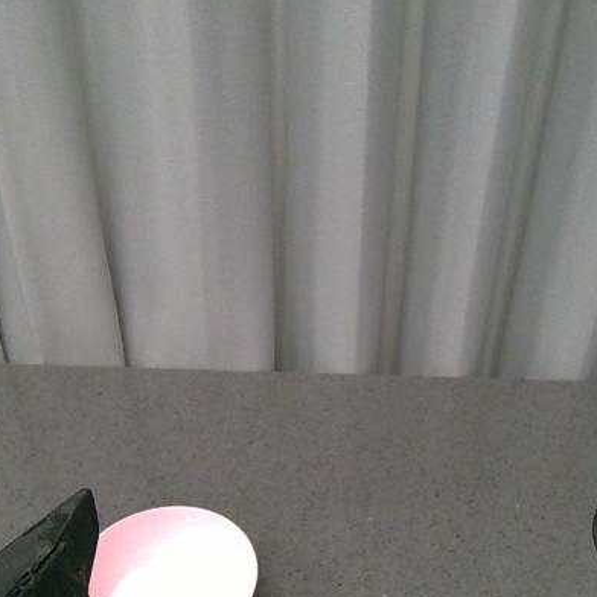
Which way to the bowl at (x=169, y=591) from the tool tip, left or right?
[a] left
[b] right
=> [a] left
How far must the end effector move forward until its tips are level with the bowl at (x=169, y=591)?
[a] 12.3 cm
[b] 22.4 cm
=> [b] 22.4 cm
